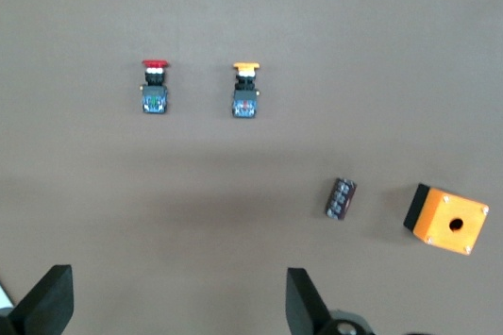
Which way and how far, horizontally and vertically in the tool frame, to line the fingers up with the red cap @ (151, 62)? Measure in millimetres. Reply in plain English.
Aligning the claw with the red cap @ (151, 62) in the end effector's frame takes 68 millimetres to the left and 135 millimetres up.
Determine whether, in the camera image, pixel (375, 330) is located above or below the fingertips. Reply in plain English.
In the camera image, pixel (375, 330) is below the fingertips.
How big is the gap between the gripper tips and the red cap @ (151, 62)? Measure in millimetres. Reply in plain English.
The distance separating the red cap @ (151, 62) from the fingertips is 422 millimetres.
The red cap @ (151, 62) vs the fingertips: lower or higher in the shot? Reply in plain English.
In the shot, the red cap @ (151, 62) appears higher than the fingertips.
